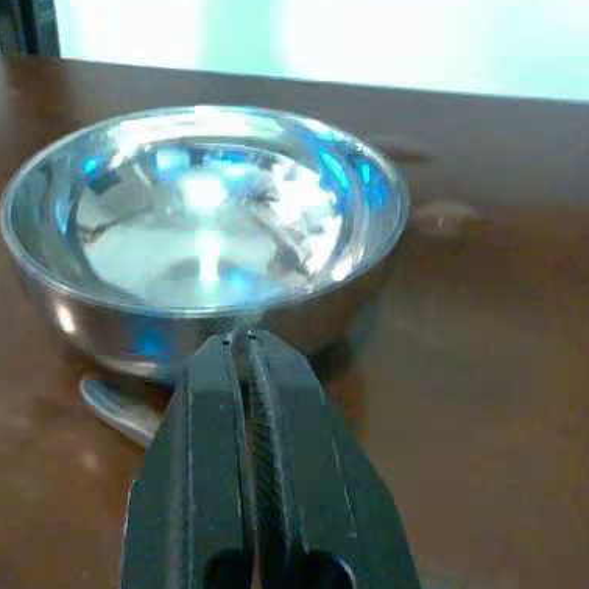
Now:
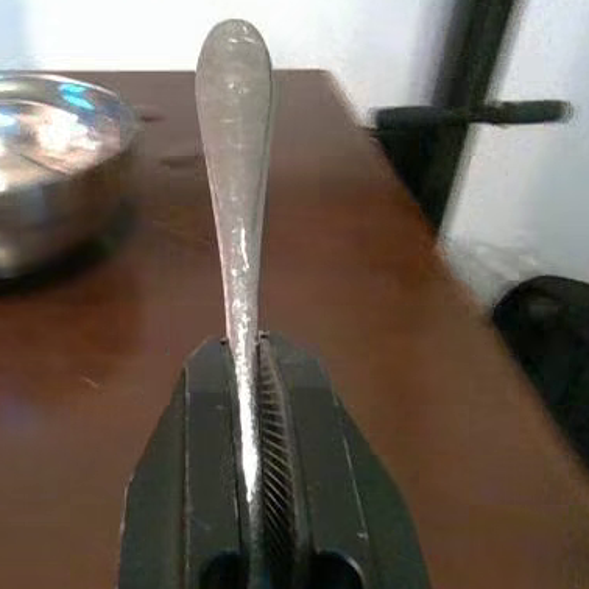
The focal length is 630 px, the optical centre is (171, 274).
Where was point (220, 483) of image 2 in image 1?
on the gripper
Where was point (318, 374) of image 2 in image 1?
on the gripper
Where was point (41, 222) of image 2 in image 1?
hidden
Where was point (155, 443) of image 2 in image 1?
on the gripper
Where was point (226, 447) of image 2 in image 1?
on the gripper
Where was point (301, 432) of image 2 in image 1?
on the gripper
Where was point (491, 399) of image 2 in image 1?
out of view
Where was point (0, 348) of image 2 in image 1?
hidden
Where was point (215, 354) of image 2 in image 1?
on the gripper
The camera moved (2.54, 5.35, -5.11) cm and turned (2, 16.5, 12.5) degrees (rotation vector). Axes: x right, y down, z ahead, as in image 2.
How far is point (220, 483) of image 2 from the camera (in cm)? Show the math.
Same point in image 1: it moves with the camera, so can't triangulate
Depth by eye ~ 7.1 cm
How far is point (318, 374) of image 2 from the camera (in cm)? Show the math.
Same point in image 1: it moves with the camera, so can't triangulate
Depth by eye ~ 8.8 cm
